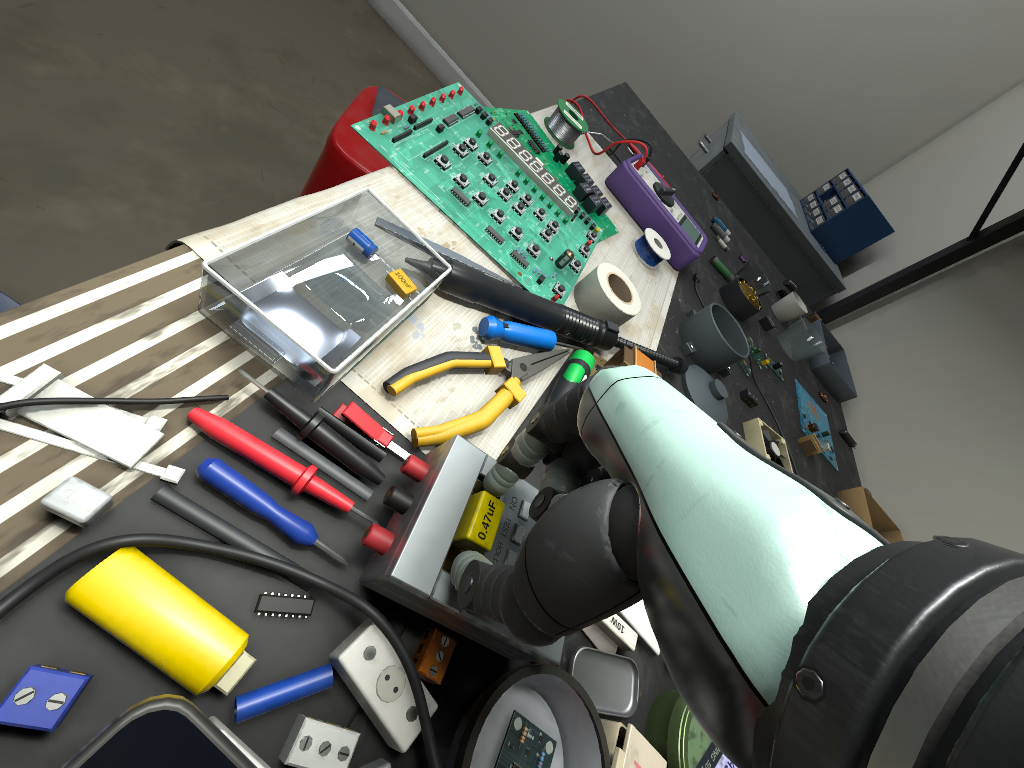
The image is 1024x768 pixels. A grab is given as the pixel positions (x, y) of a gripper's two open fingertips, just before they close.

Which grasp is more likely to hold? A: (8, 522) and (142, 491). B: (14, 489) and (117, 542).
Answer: A

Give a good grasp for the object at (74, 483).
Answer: [[27, 550], [127, 467]]

